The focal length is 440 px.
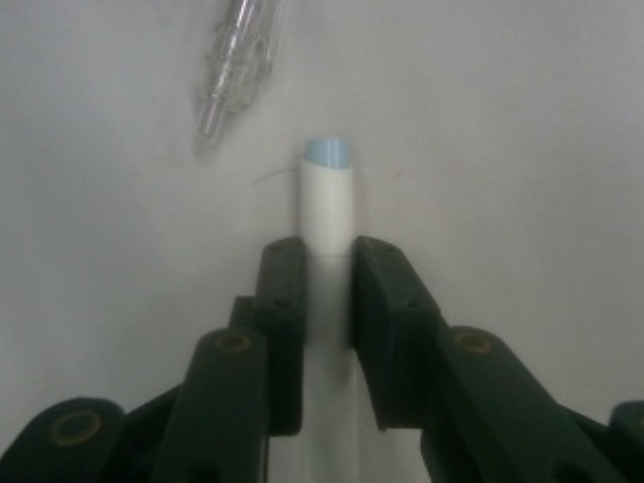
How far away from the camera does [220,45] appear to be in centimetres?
10.7

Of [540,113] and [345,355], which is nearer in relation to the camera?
[345,355]

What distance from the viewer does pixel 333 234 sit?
0.288ft

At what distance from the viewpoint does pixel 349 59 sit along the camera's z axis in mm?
116

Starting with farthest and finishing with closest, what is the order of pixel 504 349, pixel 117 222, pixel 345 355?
pixel 117 222 > pixel 345 355 > pixel 504 349

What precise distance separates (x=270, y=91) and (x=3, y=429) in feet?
0.361

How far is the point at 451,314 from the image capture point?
0.378ft

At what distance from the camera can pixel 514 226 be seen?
118mm

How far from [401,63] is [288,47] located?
1.19 inches

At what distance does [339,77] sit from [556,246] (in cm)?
7.2

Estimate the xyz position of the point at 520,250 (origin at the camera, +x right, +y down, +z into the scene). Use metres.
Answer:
(0.051, 0.002, 0.118)

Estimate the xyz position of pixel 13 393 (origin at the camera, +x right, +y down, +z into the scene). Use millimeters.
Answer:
(-78, 38, 104)

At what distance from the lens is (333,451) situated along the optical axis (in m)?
0.091

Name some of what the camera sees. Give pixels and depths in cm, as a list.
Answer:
- white marker (329, 216): 8.9 cm

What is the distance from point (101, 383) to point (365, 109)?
0.321ft

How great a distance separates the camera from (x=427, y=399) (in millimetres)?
71

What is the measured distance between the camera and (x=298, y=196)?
113mm

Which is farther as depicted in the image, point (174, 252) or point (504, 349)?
point (174, 252)
